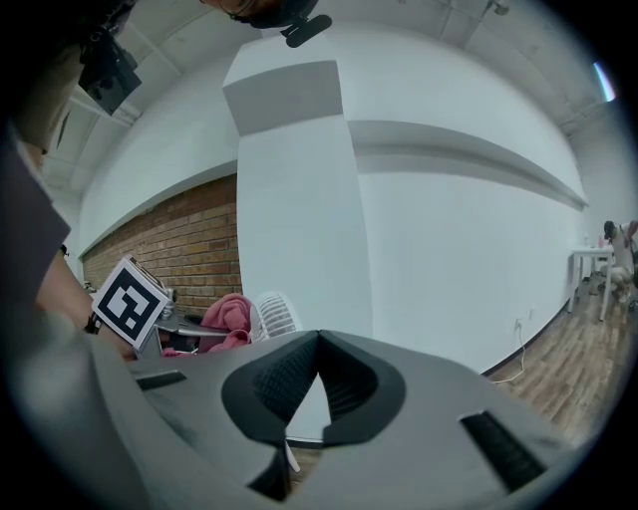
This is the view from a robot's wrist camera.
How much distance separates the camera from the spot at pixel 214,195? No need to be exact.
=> I'd say 67 centimeters.
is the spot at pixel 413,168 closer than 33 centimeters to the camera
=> Nope
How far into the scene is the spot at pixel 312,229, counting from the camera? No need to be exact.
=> 43 centimeters from the camera.
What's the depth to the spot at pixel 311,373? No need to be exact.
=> Its depth is about 9 centimeters.
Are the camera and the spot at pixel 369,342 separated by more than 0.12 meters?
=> Nope
